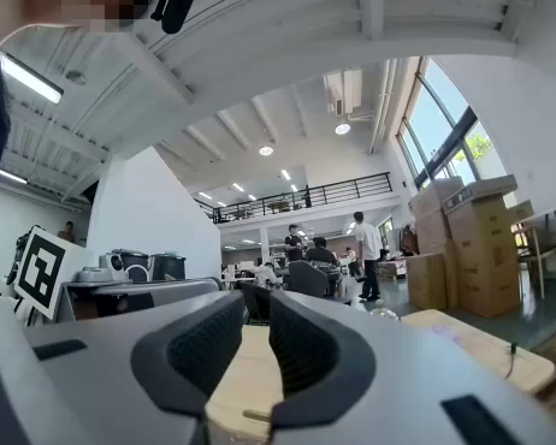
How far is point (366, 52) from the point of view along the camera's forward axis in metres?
1.130

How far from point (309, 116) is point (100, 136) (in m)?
6.119

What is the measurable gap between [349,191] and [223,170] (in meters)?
5.329

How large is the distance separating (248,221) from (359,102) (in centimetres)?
577.8

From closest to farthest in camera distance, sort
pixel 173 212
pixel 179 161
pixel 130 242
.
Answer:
pixel 130 242
pixel 173 212
pixel 179 161

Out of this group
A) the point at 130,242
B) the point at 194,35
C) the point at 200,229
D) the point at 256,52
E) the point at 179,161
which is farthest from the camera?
the point at 179,161

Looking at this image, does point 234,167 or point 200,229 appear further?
point 234,167

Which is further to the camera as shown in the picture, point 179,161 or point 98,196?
point 179,161

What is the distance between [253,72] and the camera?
1376 mm

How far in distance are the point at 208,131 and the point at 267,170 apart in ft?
9.168

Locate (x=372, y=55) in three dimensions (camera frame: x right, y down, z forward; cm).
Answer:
(90.2, -143.5, 115.7)

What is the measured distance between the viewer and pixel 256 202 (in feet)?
24.528

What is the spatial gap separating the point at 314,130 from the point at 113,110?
21.684ft

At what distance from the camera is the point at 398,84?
3.465 meters

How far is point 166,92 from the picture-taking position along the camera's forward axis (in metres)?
1.289

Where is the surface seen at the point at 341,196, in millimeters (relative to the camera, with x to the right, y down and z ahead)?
(2358, -926, 6622)

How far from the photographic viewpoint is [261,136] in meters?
6.826

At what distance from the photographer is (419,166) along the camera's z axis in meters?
4.403

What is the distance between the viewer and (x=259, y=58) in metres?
1.297

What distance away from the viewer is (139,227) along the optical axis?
2.572m

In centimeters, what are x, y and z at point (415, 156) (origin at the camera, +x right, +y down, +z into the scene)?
(401.9, -175.3, 446.1)

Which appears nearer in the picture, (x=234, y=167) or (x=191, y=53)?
(x=191, y=53)

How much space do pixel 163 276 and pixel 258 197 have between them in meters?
5.683
